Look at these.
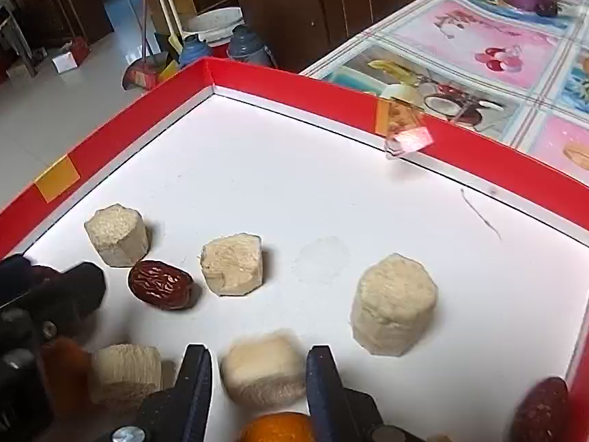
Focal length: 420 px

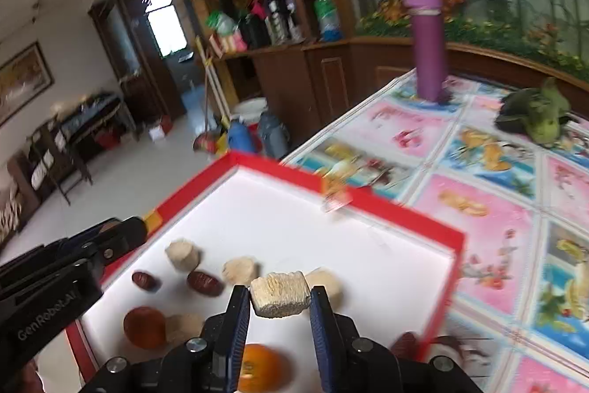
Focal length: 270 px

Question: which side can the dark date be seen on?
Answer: right

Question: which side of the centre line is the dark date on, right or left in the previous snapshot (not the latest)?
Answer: left

